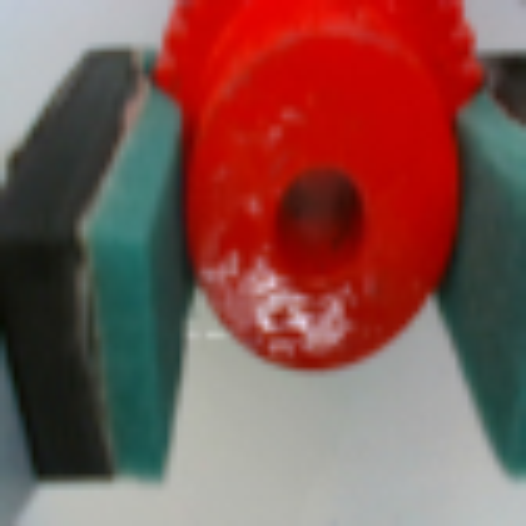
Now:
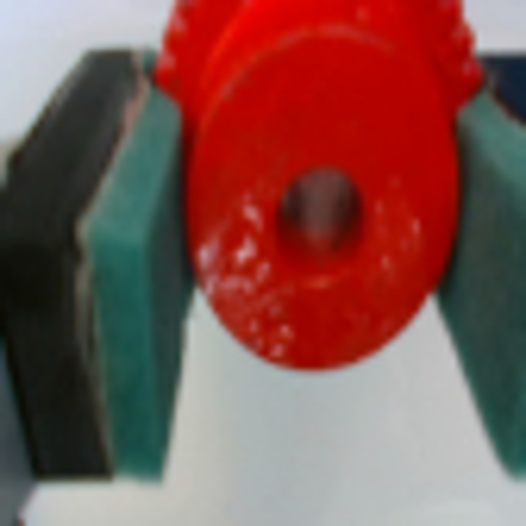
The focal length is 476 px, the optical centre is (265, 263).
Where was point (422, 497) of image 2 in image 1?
out of view
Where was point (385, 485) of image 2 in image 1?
out of view
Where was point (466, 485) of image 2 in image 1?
out of view
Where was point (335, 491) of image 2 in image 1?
out of view
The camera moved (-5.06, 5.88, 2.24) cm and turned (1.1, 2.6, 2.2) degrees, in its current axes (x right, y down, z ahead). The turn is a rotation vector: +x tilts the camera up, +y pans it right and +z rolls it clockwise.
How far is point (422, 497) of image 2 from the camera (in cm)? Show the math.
In image 1: out of view, so can't triangulate
Depth by eye ≈ 32.5 cm
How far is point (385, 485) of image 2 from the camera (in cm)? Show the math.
In image 1: out of view, so can't triangulate
Depth by eye ≈ 31.1 cm
